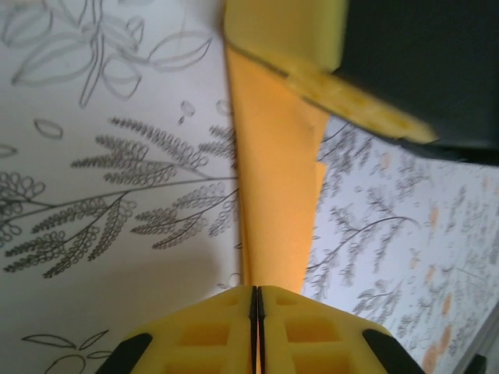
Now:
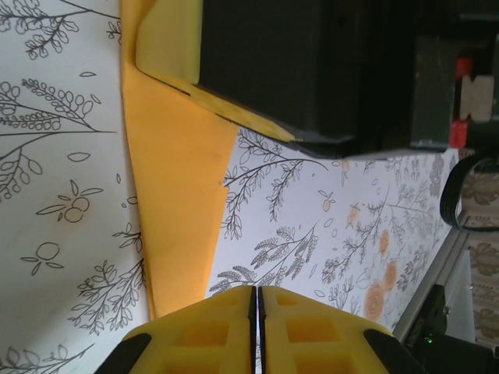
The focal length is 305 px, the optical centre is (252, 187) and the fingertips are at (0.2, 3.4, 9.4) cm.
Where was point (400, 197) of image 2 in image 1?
[466, 262]
